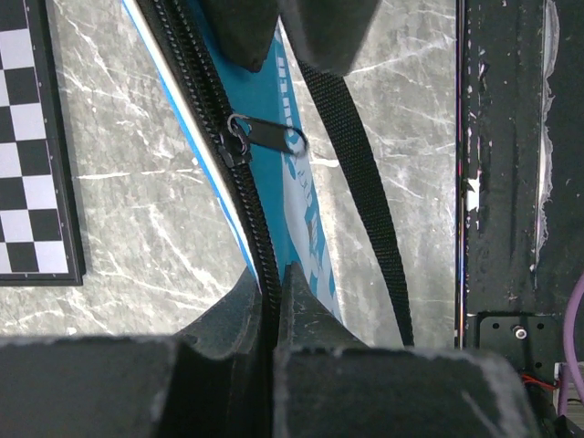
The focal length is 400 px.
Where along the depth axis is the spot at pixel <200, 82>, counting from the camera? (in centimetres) 9.0
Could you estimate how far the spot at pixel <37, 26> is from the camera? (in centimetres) 38.9
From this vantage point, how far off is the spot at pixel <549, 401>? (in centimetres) 37.9
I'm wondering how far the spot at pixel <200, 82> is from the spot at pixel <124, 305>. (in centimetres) 41.7
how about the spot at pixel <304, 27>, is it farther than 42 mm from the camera yes
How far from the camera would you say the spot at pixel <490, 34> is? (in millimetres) 340
